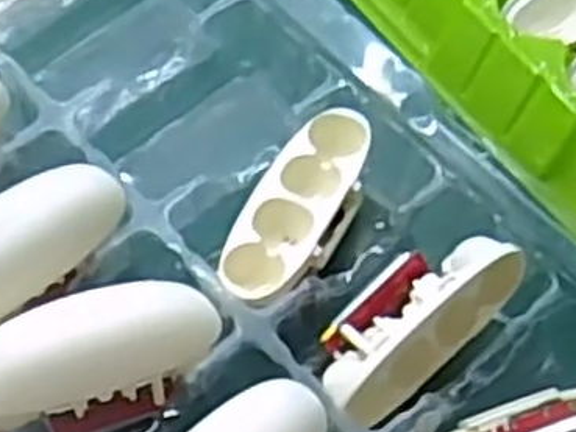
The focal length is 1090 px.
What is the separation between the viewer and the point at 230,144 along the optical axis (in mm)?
357

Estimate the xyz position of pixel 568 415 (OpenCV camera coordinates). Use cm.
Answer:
(6.9, 4.9, 27.0)

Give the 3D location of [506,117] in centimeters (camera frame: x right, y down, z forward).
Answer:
(6.5, -2.9, 33.4)

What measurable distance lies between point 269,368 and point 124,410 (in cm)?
3.9

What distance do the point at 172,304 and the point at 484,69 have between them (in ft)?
0.408

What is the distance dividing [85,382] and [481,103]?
150 millimetres

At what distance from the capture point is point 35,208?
0.285 meters

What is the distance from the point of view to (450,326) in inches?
11.37

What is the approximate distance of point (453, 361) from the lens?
294 millimetres

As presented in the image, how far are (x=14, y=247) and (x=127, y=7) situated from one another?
121 mm

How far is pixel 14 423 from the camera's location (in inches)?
10.57

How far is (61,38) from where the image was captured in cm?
36.7

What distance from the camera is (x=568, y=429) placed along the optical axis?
0.871 ft

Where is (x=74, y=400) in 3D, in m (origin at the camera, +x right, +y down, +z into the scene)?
(-0.055, 0.047, 0.274)

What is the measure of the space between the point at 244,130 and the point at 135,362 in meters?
0.105

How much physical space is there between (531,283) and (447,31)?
9.4cm

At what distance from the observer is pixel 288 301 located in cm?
28.4

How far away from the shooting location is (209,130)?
1.157 ft
